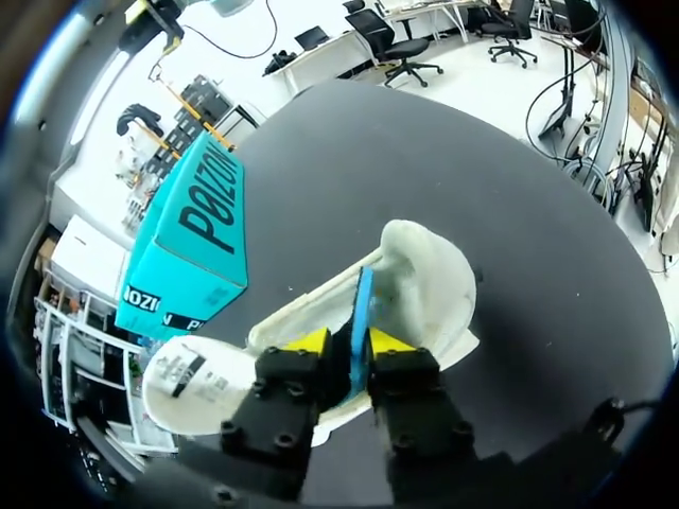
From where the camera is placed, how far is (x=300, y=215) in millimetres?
315

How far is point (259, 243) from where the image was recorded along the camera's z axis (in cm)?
33.6

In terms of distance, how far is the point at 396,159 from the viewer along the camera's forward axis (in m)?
0.28

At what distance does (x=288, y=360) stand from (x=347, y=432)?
0.498ft

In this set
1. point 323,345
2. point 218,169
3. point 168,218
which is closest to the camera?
point 323,345

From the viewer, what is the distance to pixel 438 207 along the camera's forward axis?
21.7 cm

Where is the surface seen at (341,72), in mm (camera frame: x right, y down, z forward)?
(-42, -2441, 2372)

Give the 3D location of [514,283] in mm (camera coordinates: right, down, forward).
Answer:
(145, 29, 149)

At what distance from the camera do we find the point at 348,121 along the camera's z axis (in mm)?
386

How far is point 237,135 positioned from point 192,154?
2.71 metres

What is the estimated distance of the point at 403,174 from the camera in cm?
25.9

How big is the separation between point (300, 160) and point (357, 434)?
0.42 meters

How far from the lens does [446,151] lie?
0.24 m

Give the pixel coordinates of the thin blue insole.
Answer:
[364, 296]

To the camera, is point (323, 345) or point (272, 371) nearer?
point (272, 371)

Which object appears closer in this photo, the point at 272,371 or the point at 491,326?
the point at 272,371

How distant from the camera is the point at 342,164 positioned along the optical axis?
325mm

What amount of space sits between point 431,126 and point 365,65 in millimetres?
3222
